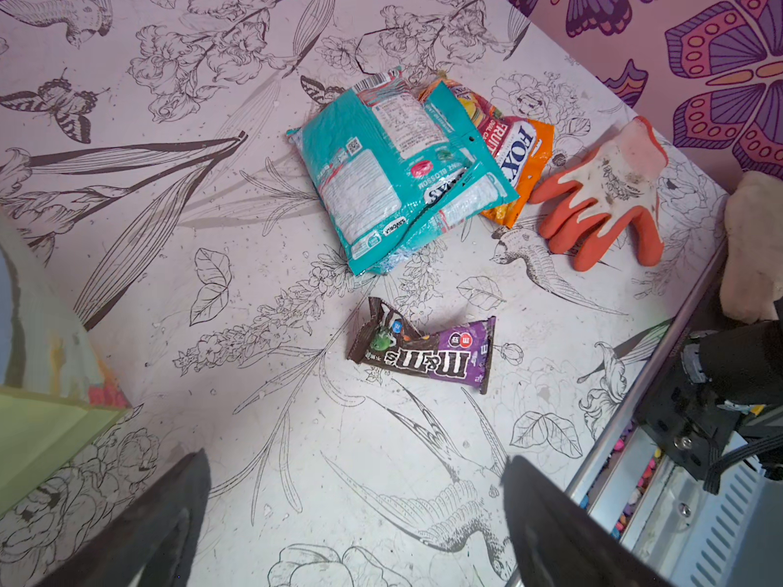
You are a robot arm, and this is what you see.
(1) If a curtain were drawn across the photo starting from the right edge, would the orange rubber glove at 612,198 be hidden before the centre is?
A) yes
B) no
Solution: A
(2) Hand placement for shoving the green packet at 403,169 away from the gripper: left or right side of it, from the camera's view?
A) right
B) left
Solution: B
(3) When pixel columns are numbered from the left, which object has the smaller column index, the green packet at 403,169 or the orange rubber glove at 612,198?
A) the green packet
B) the orange rubber glove
Solution: A
